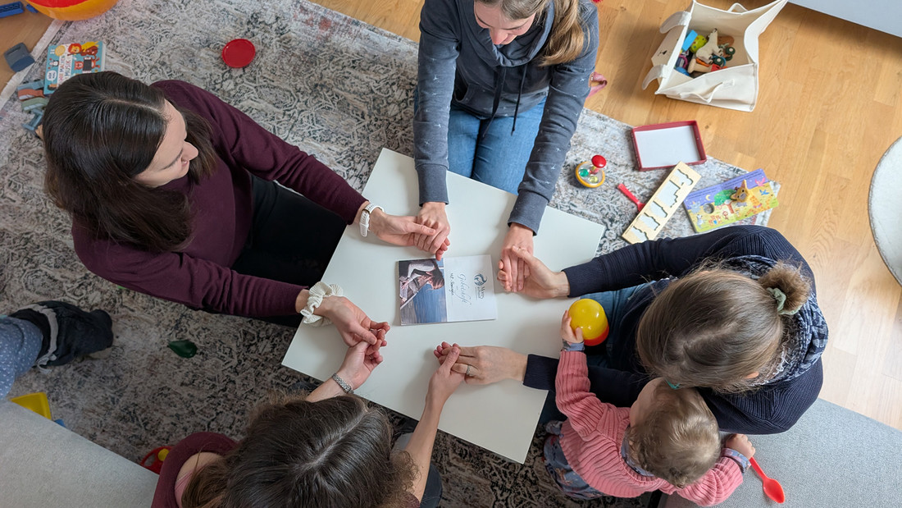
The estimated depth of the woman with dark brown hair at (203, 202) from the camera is 1.4 m.
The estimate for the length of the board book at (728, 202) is 0.3 m.
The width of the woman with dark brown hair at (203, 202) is 0.4 m.
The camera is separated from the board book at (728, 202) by 2.1 m.
